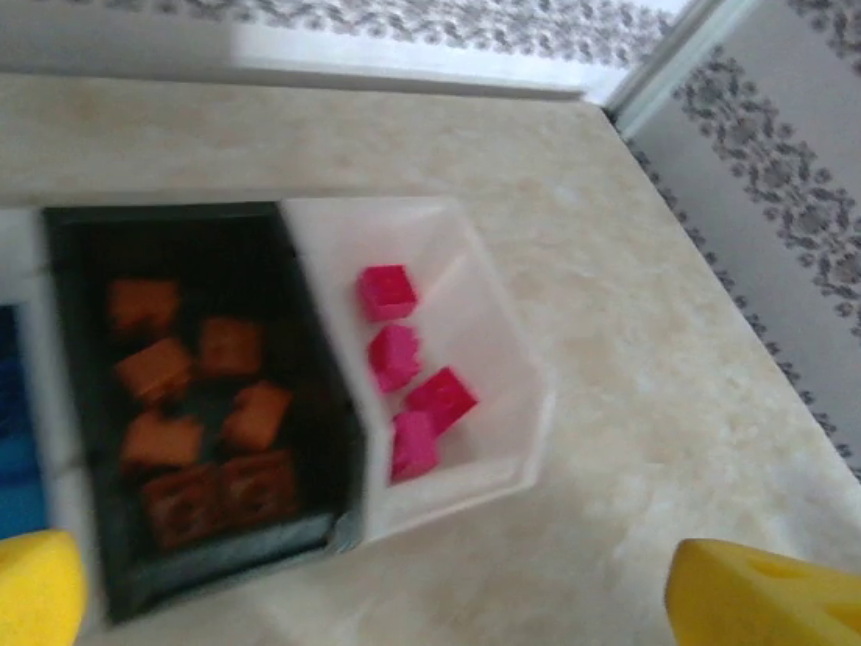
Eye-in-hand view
**Swinging the camera to the left, is the black bin seen at (66, 370) lost from view later or earlier than the middle of the current shot?**
Later.

**Suppose the photo fades out column by column, beginning on the right. Is the black bin seen at (66, 370) gone before the middle of the picture?**
No.

